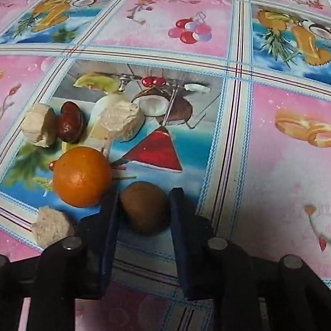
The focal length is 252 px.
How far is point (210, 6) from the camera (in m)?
0.247
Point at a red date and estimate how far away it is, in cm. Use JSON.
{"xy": [71, 122], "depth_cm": 15.0}
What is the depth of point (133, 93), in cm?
17.6
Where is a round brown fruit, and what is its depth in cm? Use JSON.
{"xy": [146, 209], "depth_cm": 10.8}
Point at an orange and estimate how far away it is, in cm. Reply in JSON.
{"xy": [82, 177], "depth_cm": 11.6}
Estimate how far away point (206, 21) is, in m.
0.226
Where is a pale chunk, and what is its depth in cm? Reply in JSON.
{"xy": [52, 227], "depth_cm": 11.4}
